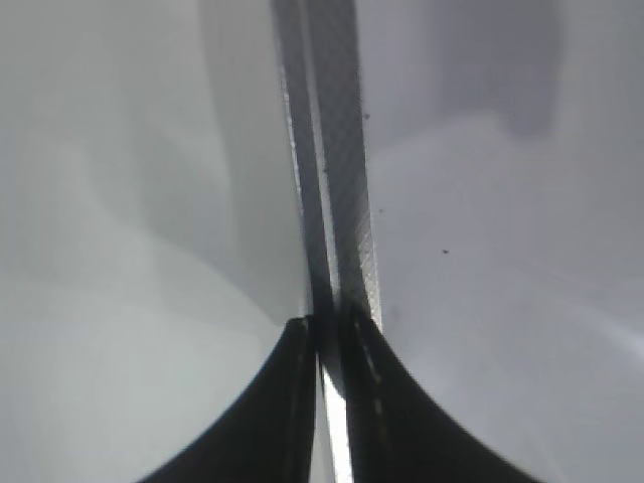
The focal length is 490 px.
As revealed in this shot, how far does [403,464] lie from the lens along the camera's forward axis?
6.4 cm

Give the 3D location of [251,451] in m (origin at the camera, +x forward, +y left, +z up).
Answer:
(0.067, 0.010, -0.030)

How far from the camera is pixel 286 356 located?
0.312 ft

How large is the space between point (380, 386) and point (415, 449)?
0.058 feet

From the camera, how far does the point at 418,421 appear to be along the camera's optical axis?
7.5 centimetres

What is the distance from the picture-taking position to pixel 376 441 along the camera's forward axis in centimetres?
7.1

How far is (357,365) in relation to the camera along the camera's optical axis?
0.094 meters

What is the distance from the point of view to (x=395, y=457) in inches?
2.59

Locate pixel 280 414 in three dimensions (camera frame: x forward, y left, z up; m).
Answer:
(0.077, 0.007, -0.029)

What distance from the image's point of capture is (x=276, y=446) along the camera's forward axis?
0.224 ft

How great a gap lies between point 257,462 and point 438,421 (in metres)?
0.028

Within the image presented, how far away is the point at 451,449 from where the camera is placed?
68 mm

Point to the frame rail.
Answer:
(337, 201)
